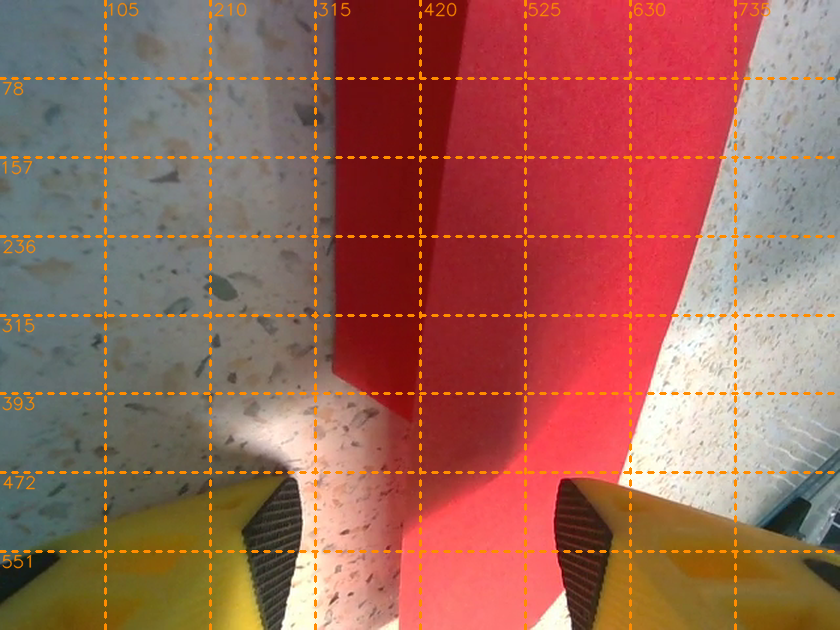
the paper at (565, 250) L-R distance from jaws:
Right by 2.3 centimeters.
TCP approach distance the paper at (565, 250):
1.7 centimeters.
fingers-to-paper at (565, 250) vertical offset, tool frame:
Up by 4.3 centimeters.
